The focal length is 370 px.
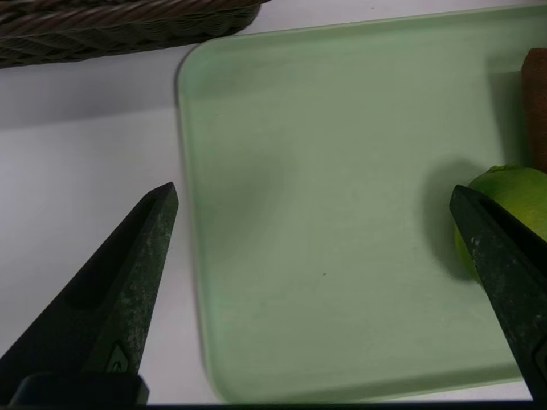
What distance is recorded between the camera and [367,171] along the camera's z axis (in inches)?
10.67

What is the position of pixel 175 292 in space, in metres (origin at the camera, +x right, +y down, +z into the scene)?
(-0.070, 0.064, 0.268)

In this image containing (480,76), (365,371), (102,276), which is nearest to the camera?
(102,276)

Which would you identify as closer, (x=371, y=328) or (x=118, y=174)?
(x=371, y=328)

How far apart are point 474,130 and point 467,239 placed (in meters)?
0.198

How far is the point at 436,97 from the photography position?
0.276 m

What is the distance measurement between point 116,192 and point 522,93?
30.2cm

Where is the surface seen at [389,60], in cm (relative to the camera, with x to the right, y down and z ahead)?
(9.0, -11.2, 28.1)

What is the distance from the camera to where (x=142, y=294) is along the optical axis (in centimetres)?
9.2

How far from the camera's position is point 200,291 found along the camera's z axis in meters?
0.266

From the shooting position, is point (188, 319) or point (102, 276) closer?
point (102, 276)

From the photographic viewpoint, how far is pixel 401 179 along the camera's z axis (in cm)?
26.9

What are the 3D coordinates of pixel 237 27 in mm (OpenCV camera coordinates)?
(-26, -130, 269)

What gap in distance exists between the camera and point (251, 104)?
281 millimetres

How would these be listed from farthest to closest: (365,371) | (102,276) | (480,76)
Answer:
(480,76) > (365,371) > (102,276)

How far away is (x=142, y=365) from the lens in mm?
263

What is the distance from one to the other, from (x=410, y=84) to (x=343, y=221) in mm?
118

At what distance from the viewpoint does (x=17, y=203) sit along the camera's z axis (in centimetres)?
27.9

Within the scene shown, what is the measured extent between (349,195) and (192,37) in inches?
6.46

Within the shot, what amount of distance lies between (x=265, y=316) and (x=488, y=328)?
6.28 inches

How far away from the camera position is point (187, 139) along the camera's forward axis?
279 mm

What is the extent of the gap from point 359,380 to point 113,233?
0.222 metres

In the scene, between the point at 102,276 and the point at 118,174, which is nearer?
the point at 102,276
